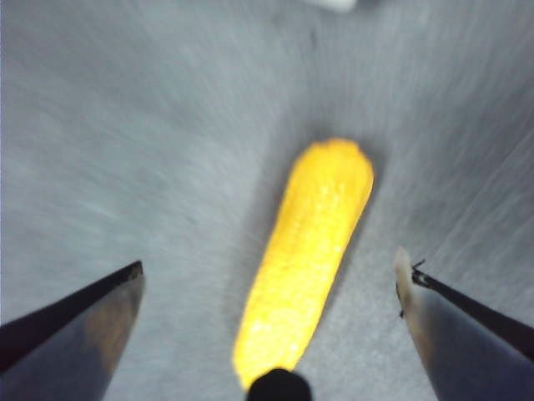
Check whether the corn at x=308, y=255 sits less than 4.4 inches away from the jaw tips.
yes
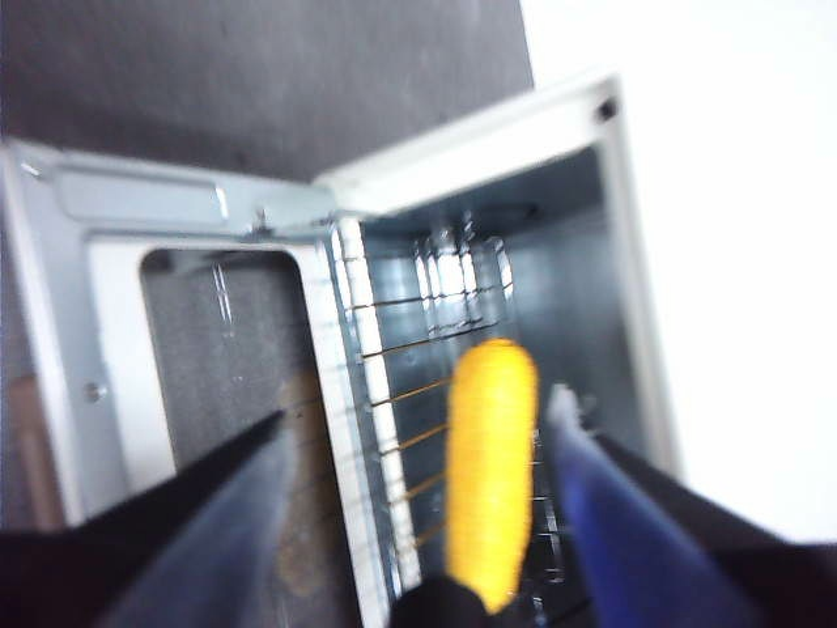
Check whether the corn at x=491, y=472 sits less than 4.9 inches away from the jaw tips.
no
